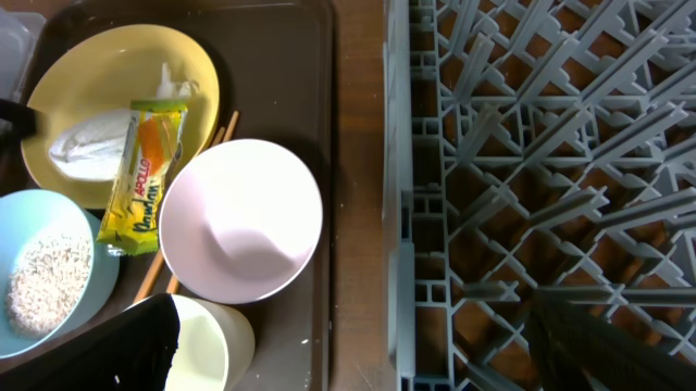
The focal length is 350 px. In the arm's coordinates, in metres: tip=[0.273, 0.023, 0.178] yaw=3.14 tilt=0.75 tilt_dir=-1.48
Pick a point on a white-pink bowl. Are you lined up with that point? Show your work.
White-pink bowl: at (240, 217)
Spot straight below the gripper: (364, 315)
Offset right in the picture ≈ -0.100 m
Offset up in the picture ≈ 0.075 m
Picture right, in the arm's axes = (cos(yaw), sin(yaw)) = (cos(3.14), sin(3.14)) = (-1.000, 0.002)
Picture up, in the arm's axes = (-sin(yaw), cos(yaw)) = (-0.002, -1.000)
Move = offset right × picture right + offset up × picture up = -0.100 × (-1.000, 0.002) + 0.075 × (-0.002, -1.000) = (0.100, -0.075) m
New position = tip + move = (0.273, 0.023) + (0.100, -0.075) = (0.373, -0.052) m
Length of the move = √(0.100² + (-0.075)²) = 0.125 m
Lined up (within 0.02 m)? 0.125 ≥ 0.02, so no
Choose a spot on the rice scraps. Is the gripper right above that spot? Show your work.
Rice scraps: at (44, 276)
Spot straight below the gripper: (364, 315)
Offset right in the picture ≈ -0.258 m
Offset up in the picture ≈ 0.027 m
Picture right, in the arm's axes = (cos(yaw), sin(yaw)) = (cos(3.14), sin(3.14)) = (-1.000, 0.002)
Picture up, in the arm's axes = (-sin(yaw), cos(yaw)) = (-0.002, -1.000)
Move = offset right × picture right + offset up × picture up = -0.258 × (-1.000, 0.002) + 0.027 × (-0.002, -1.000) = (0.258, -0.028) m
New position = tip + move = (0.273, 0.023) + (0.258, -0.028) = (0.531, -0.005) m
Length of the move = √(0.258² + (-0.028)²) = 0.260 m
Lined up (within 0.02 m)? 0.260 ≥ 0.02, so no
